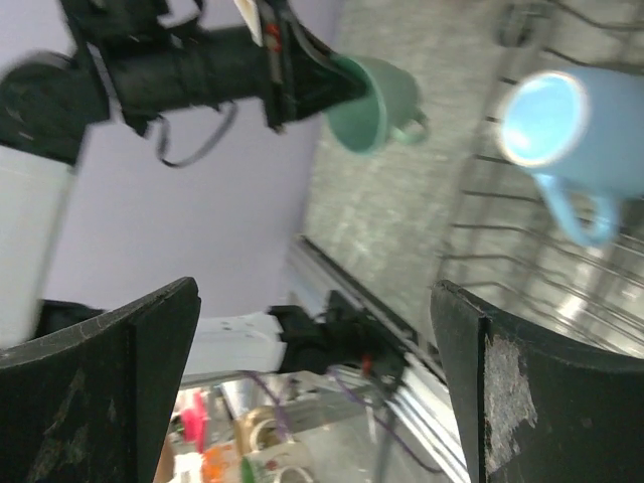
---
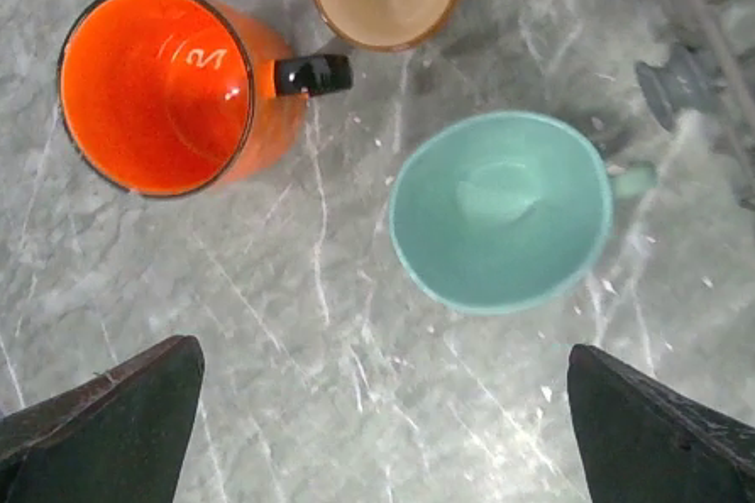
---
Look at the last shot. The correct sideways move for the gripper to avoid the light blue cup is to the left.
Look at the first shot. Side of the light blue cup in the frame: right.
